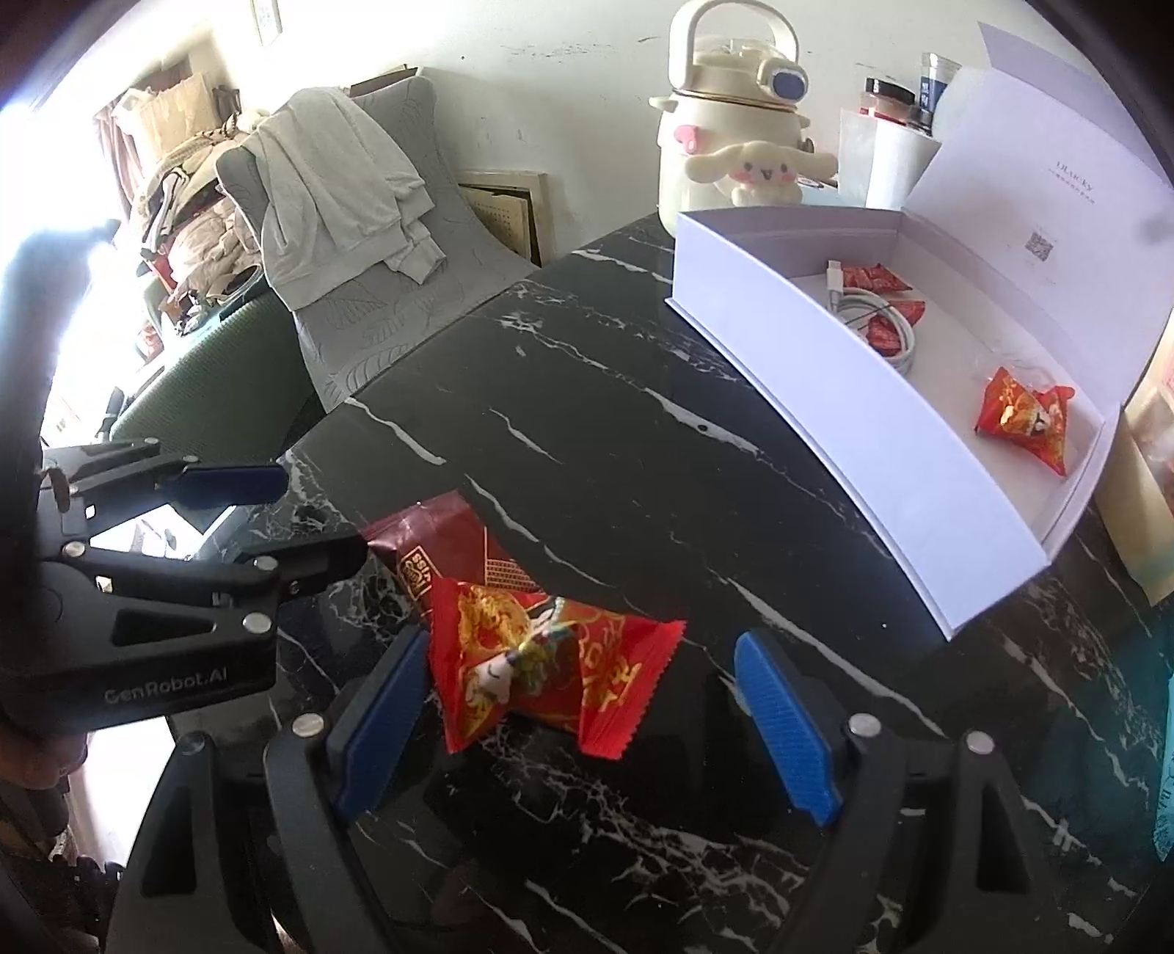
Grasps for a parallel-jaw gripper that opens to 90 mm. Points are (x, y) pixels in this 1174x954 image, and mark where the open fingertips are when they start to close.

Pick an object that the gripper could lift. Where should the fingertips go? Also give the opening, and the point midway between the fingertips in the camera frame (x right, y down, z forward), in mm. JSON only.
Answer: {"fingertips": [[579, 552], [584, 818]], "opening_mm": 81, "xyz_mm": [-1, 48, 121]}

